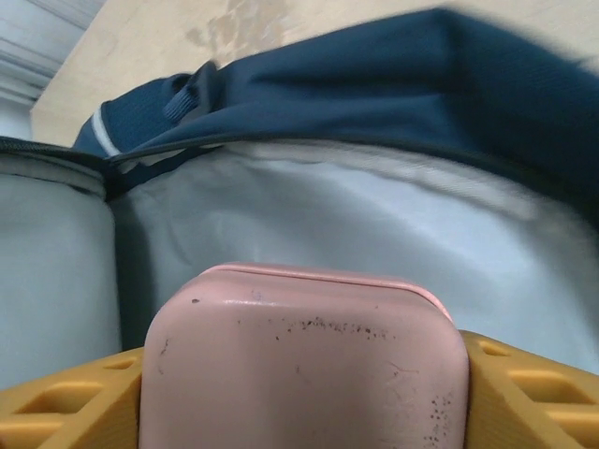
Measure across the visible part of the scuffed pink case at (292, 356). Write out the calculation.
Physical size: about 5.5 cm
Endpoints: (144, 356), (467, 356)
Size in the image = 467 - 144 = 323 px
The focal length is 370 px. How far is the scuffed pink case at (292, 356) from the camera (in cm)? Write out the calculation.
Distance = focal length * physical size / size in the image = 370 * 5.5 / 323 = 6.3 cm
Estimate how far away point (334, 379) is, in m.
0.06
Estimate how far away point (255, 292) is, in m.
0.06
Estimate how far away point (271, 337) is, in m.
0.06
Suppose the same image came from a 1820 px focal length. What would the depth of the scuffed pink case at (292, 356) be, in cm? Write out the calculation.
Distance = focal length * physical size / size in the image = 1820 * 5.5 / 323 = 31.0 cm
